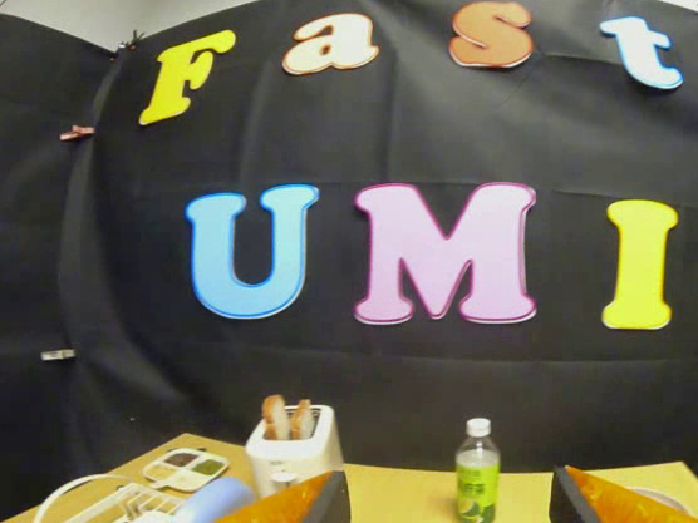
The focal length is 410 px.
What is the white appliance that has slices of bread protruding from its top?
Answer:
A toaster
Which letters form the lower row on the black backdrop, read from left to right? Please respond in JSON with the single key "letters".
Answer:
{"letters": "UMI"}
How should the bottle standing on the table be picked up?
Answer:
Grip it firmly but gently around its body and keep it upright while lifting.
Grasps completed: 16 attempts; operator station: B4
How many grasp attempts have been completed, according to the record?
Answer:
According to the record, 16 attempts have been completed.
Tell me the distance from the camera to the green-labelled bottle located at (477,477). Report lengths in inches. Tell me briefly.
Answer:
I'd say 18 inches.
